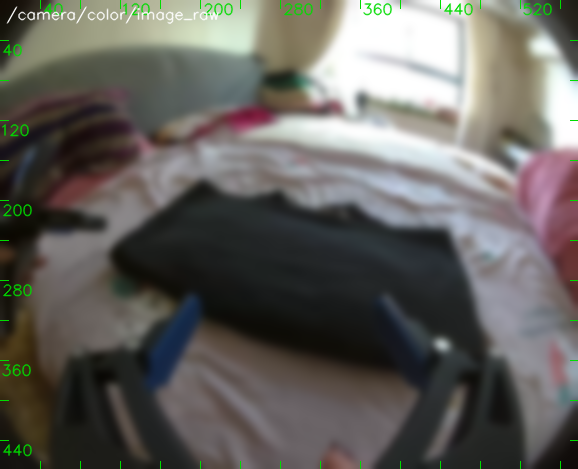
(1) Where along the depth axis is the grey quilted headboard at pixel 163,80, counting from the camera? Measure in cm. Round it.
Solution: around 80 cm
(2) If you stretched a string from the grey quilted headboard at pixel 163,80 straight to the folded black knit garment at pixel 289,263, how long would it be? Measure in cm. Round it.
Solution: around 120 cm
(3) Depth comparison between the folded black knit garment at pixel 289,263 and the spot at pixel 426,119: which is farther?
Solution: the spot at pixel 426,119
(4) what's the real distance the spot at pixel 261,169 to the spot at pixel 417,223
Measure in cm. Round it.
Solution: around 35 cm
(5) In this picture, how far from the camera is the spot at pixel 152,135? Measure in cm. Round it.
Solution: around 85 cm
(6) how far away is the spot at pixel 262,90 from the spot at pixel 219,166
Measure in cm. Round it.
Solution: around 159 cm
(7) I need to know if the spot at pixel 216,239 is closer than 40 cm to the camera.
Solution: yes
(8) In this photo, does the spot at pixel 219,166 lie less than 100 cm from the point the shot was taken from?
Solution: yes
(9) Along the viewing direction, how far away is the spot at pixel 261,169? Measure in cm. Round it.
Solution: around 49 cm
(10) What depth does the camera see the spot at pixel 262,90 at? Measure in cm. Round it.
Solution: around 167 cm
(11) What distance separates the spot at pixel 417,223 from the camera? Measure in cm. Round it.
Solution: around 34 cm
